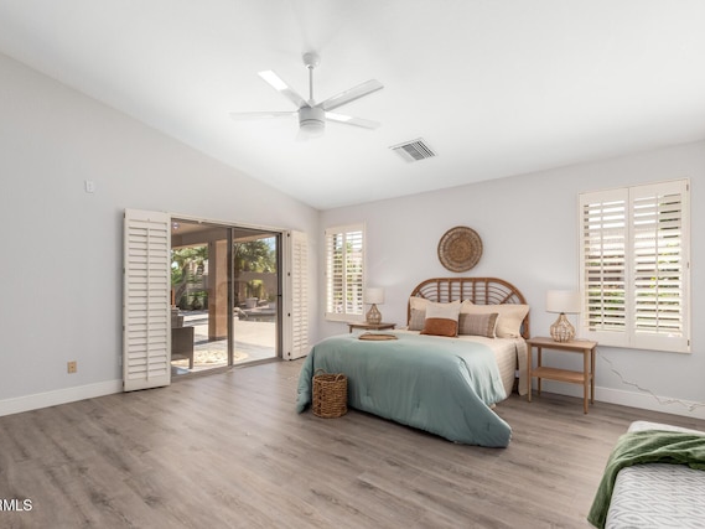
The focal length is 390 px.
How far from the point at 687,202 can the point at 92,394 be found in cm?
640

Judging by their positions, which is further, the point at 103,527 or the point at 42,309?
the point at 42,309

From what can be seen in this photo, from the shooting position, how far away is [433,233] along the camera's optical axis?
557 centimetres

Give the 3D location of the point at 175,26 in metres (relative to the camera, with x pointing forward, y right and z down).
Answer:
(3.06, -1.43, -1.91)

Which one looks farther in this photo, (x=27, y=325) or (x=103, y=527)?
(x=27, y=325)

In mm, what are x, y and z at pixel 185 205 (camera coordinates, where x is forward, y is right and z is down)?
(5089, -2241, -796)

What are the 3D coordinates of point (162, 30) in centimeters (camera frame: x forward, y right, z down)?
(312, -156, -193)

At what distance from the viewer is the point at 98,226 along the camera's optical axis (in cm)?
433

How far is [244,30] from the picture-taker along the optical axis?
297 cm

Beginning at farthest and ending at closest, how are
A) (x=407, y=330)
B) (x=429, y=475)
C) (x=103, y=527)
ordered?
(x=407, y=330)
(x=429, y=475)
(x=103, y=527)

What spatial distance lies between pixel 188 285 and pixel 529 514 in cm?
449

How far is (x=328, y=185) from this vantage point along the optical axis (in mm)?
5866

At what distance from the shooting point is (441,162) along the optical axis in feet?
15.5

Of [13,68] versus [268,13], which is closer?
[268,13]

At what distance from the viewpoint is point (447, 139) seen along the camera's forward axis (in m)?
4.15

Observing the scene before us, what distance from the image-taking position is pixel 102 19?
3.11 metres

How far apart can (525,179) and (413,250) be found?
179cm

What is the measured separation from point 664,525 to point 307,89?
3.68 meters

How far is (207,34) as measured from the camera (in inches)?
121

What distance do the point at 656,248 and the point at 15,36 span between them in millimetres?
6367

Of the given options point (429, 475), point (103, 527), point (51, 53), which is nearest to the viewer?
point (103, 527)

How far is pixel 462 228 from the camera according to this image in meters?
5.23

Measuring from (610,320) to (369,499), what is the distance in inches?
128
